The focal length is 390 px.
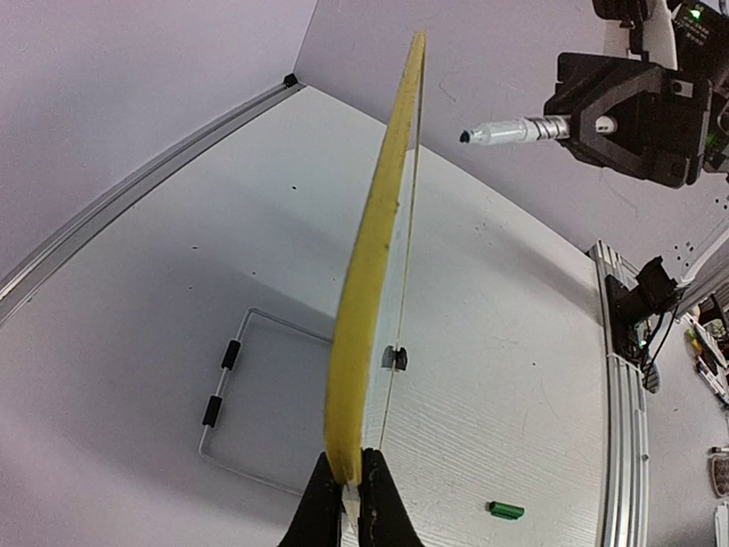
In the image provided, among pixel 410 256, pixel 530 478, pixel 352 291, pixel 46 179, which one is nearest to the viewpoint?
pixel 352 291

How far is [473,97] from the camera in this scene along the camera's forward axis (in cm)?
65.5

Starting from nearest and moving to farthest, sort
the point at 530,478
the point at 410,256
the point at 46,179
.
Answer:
the point at 46,179, the point at 530,478, the point at 410,256

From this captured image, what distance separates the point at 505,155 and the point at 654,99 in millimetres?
577

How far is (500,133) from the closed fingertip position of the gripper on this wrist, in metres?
0.117

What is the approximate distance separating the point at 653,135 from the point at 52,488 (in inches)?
19.14

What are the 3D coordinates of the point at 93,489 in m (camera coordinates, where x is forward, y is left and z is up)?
(0.228, 0.210, -0.179)

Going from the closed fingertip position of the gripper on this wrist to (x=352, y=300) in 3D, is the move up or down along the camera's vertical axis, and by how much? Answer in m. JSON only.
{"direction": "up", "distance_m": 0.047}

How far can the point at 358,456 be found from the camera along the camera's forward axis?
2.59 inches

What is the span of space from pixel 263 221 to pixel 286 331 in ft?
0.492

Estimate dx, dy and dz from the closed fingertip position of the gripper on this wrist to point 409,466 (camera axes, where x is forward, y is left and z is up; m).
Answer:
(0.245, -0.052, -0.141)

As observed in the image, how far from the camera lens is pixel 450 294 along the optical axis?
50.0 centimetres

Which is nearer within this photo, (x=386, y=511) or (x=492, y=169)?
(x=386, y=511)

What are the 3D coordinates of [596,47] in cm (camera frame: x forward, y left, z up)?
(50.1, -41.2, 37.4)

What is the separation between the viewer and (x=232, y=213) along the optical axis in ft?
1.499

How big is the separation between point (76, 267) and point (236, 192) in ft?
0.730

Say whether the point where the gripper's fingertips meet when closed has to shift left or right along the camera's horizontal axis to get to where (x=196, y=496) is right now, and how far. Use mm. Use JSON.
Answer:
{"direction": "left", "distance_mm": 129}

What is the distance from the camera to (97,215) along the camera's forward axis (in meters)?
0.392

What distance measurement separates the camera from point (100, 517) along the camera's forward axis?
0.217 meters

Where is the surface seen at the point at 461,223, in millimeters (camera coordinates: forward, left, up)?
(608, -172, 69)

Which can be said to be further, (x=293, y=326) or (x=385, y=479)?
(x=293, y=326)

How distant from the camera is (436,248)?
0.546 metres

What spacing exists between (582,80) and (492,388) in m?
0.364

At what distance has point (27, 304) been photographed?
0.954 ft

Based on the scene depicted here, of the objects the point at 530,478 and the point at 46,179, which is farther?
the point at 530,478

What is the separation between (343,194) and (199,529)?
0.450 m

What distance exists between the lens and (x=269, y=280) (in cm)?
41.7
